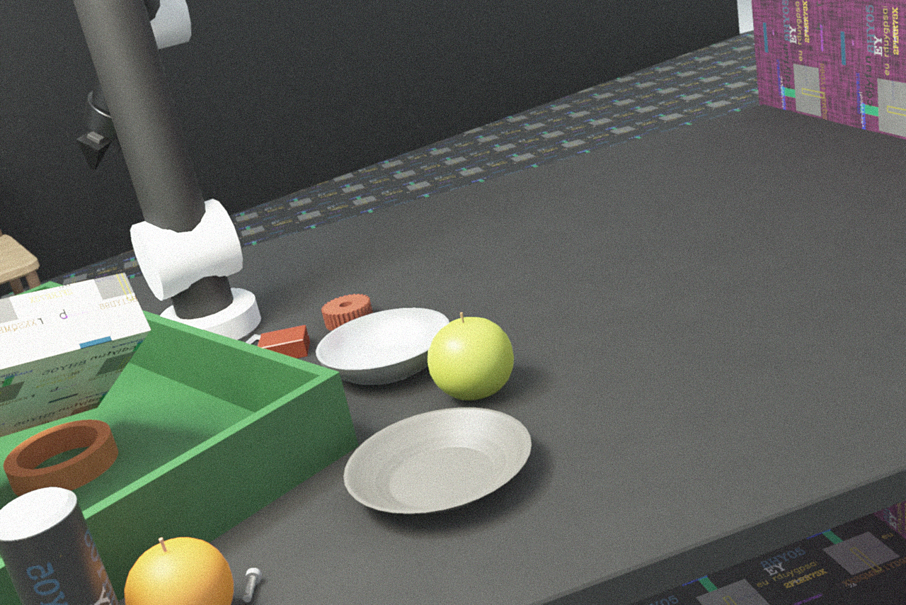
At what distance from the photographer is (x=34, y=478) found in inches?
35.79

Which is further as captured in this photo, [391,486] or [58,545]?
[391,486]

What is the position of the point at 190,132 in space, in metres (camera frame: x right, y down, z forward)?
(-1.097, -0.712, 4.208)

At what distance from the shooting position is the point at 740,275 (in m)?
1.078

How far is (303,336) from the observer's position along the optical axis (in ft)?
3.617

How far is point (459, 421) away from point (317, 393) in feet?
0.407

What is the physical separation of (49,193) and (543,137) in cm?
211.5

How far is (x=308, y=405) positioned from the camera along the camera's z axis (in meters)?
0.852

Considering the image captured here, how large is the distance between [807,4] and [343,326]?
0.916m

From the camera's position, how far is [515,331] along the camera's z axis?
1056 mm

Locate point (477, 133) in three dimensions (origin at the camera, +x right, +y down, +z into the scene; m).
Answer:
(0.119, -0.821, 4.894)

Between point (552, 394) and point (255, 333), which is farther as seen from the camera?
point (255, 333)

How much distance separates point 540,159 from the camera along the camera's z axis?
4250 millimetres

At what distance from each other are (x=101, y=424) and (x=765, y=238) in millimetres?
750

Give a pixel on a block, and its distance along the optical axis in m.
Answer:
[287, 341], 1.095 m

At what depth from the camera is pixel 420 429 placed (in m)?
0.872

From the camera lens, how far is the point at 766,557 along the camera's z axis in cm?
169.1

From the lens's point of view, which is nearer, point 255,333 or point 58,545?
point 58,545
